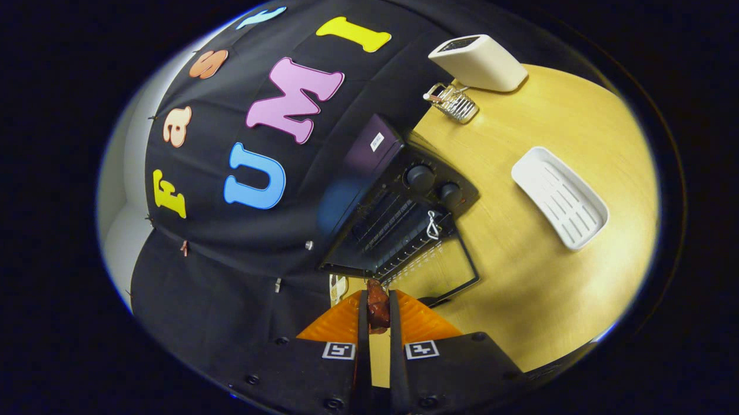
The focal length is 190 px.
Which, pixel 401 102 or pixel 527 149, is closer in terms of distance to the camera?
pixel 527 149

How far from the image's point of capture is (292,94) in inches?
22.45

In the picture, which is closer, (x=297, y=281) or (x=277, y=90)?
(x=277, y=90)

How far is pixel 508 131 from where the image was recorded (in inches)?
10.99

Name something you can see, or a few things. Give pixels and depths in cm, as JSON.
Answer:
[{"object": "pale wooden worktop", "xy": [524, 300], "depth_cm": 16.2}]

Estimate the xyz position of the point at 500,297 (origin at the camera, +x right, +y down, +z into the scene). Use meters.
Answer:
(0.184, 0.144, 0.198)

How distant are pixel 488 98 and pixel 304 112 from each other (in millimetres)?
628

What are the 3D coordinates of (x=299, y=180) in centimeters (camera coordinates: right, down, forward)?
(-30.4, -13.5, 79.3)

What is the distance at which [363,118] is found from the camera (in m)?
0.672

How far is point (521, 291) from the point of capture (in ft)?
0.567

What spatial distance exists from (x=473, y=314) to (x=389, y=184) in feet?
0.852

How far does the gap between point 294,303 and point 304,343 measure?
3.643 feet

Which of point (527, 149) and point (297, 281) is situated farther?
point (297, 281)

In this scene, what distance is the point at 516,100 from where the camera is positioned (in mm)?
260

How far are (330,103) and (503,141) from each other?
61.3 centimetres

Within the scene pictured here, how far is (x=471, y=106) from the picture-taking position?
0.348m

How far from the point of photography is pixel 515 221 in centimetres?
22.6

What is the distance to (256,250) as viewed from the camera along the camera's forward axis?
2.972 ft
